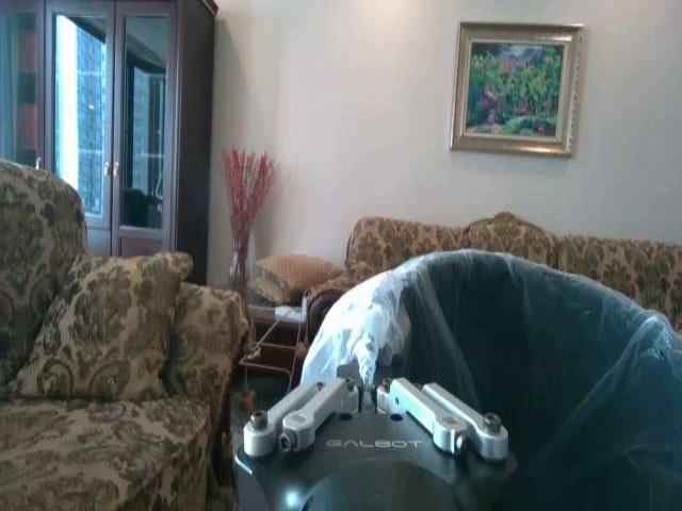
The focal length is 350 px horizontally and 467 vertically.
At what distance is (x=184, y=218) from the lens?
2.40 m

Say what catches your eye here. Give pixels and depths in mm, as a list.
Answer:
- bin (554, 363): 244 mm

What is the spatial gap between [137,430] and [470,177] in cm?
224.4

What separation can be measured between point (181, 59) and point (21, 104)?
1325mm

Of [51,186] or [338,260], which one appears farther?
[338,260]

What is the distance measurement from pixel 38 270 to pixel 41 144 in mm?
1831

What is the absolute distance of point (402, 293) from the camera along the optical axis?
0.23 m

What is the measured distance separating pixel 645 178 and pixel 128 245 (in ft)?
11.49

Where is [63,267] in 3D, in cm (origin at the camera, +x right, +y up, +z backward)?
(-98.7, -2.9, -120.3)

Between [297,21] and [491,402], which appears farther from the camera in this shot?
[297,21]

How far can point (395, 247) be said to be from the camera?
2203mm

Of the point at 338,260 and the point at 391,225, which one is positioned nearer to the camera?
the point at 391,225

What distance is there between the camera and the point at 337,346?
0.694ft

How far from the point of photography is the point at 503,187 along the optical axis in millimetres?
2420

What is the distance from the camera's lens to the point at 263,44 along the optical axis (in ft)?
8.57

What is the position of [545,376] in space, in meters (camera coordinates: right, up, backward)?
(0.142, -0.064, -0.245)

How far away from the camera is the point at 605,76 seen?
91.39 inches

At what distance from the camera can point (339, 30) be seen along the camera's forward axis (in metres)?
2.54
